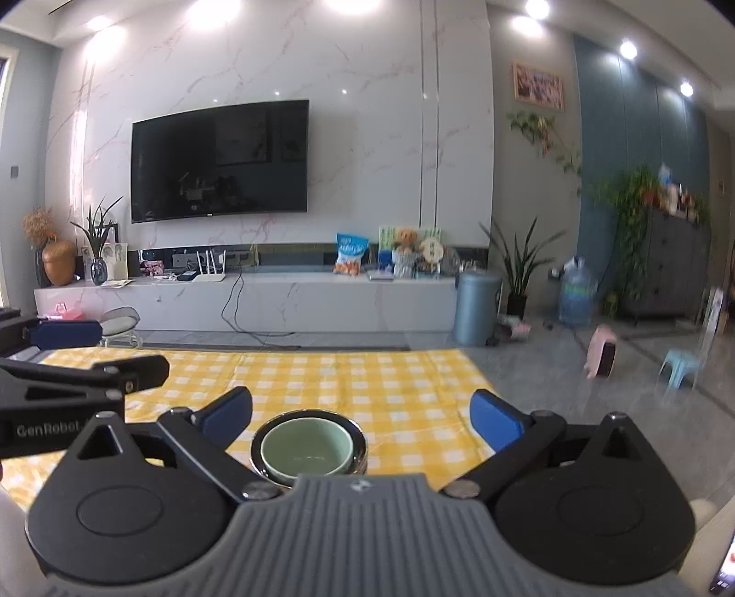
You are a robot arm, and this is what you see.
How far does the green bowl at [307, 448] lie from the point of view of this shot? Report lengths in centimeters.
37.4 cm
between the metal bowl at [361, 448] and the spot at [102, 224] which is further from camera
the spot at [102, 224]
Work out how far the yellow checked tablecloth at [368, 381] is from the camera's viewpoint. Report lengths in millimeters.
708 mm
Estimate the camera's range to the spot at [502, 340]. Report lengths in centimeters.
193.5 cm
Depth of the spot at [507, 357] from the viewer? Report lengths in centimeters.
174.7 cm
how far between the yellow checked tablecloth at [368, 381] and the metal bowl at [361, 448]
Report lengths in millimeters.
363 mm
